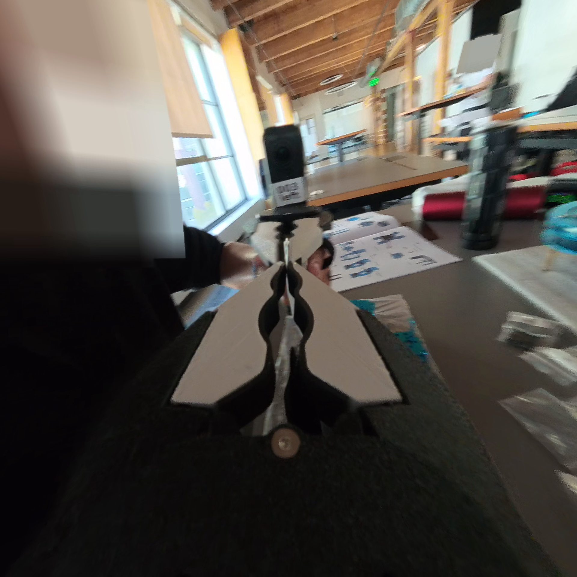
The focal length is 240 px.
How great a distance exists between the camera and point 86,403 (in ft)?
0.83

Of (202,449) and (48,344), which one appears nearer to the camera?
(202,449)

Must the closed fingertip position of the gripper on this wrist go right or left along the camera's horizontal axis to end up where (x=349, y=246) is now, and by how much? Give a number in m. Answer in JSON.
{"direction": "right", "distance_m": 0.142}

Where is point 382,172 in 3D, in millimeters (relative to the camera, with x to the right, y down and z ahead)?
(516, -636, 1330)

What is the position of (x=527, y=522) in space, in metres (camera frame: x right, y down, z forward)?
(0.145, 0.142, 0.147)

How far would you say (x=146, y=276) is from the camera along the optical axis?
0.35 meters

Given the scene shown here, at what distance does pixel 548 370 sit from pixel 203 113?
400.8 centimetres

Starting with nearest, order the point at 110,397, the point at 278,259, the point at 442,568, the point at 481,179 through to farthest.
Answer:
the point at 442,568 → the point at 278,259 → the point at 110,397 → the point at 481,179

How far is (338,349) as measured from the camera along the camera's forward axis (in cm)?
7.8

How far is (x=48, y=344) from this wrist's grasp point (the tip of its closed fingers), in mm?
244

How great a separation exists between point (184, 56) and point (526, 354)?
4.11m

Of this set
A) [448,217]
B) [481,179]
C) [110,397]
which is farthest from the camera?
[448,217]

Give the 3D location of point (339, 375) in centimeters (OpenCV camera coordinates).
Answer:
(1.5, 2.5, 7.0)

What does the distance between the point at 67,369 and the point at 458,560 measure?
1.038ft

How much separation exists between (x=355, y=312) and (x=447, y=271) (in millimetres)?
378

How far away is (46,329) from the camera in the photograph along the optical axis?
22.5cm

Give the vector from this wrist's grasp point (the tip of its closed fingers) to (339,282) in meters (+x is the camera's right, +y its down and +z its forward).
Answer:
(0.094, 0.005, 0.292)

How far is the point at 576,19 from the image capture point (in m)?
3.62

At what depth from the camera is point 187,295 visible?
95.33 inches

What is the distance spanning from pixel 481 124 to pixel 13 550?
11.361 ft

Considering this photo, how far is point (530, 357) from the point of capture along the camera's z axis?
0.765 ft

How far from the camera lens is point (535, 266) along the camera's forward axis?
342 millimetres

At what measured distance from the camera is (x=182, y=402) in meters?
0.06

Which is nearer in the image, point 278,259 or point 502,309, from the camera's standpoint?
point 278,259

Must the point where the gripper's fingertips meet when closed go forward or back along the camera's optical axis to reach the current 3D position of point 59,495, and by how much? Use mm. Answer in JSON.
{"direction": "forward", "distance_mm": 71}

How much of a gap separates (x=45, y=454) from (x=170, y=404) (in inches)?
10.63

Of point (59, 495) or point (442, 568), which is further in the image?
point (59, 495)
